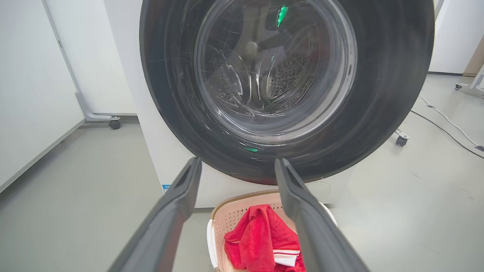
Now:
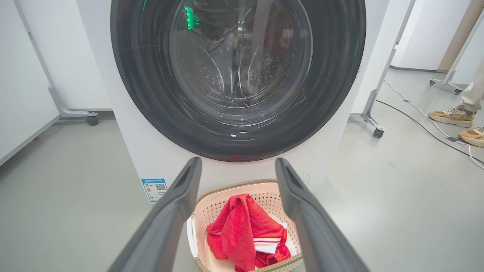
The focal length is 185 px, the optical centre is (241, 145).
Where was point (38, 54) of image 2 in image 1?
[66, 61]
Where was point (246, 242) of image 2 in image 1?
[266, 254]
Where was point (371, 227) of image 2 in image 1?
[395, 242]
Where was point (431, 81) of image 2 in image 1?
[457, 86]
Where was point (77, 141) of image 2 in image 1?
[100, 144]
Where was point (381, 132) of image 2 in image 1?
[404, 140]
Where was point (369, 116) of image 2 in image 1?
hidden
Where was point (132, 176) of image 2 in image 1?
[151, 180]
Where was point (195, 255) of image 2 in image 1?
[215, 265]
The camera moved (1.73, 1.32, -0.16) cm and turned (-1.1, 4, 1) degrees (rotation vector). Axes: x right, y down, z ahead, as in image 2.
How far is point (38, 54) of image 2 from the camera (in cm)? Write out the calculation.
In image 1: (66, 61)
Lens distortion: too large to triangulate
Estimated depth: about 82.7 cm
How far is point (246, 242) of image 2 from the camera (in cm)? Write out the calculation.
In image 1: (266, 254)
Lens distortion: small
Without the rotation = (266, 254) rotated by (1.1, -4, -1) degrees = (255, 248)
Parallax in x = 255 - 246 = 9 px, too small to triangulate
Estimated depth: about 39.2 cm
